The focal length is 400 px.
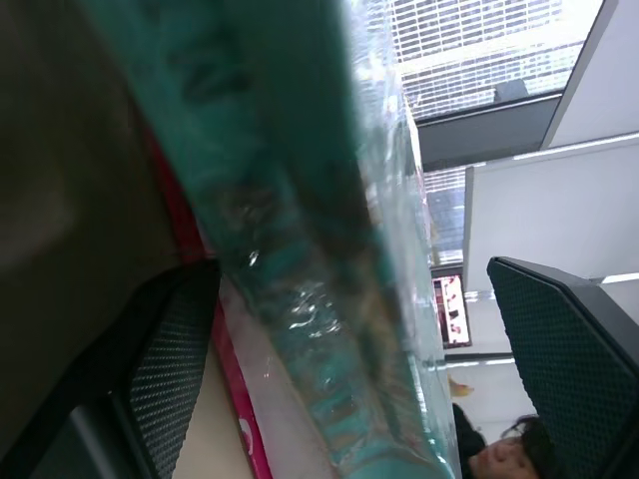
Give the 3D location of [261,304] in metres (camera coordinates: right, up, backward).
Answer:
(-0.013, -0.014, -0.089)

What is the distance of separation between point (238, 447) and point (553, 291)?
0.108 meters

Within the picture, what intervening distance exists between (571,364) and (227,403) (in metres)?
0.094

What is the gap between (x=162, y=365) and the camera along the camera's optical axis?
0.068 metres

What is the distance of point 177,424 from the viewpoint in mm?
73

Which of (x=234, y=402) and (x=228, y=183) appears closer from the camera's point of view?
(x=228, y=183)

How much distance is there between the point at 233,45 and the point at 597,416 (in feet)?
0.286

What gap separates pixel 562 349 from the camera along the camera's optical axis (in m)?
0.073

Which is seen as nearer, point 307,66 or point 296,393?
point 307,66

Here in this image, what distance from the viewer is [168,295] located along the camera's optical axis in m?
0.071

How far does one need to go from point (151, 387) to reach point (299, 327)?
0.035m

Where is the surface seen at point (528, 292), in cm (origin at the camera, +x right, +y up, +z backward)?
(4.5, -1.1, -8.4)

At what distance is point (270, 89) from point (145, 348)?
4.8cm

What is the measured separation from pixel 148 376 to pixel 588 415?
0.074 metres

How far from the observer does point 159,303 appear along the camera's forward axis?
70 mm

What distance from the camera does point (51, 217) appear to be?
0.074m

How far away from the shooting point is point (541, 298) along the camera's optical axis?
0.258 feet

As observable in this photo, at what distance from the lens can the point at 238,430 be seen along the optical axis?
0.421 feet

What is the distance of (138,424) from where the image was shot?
6.0 centimetres

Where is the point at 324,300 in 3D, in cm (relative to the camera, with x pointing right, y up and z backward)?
(0.1, -1.3, -8.7)
